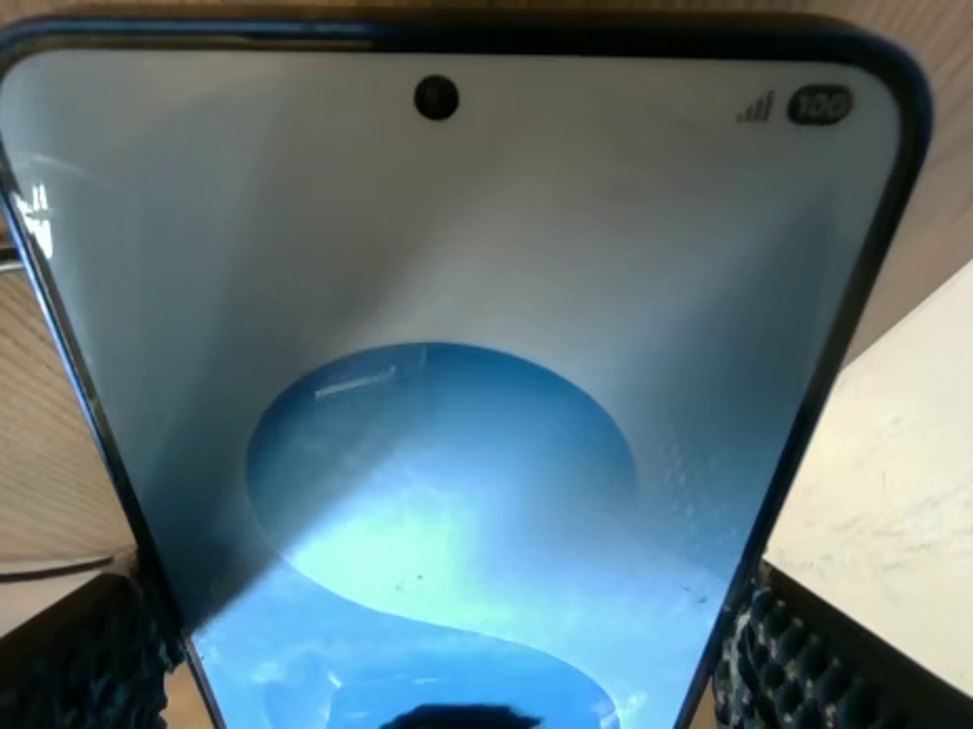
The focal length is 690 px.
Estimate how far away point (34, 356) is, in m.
0.179
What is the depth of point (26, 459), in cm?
22.6
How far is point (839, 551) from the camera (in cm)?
63.9
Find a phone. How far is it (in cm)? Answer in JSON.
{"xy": [452, 255], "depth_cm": 6.6}
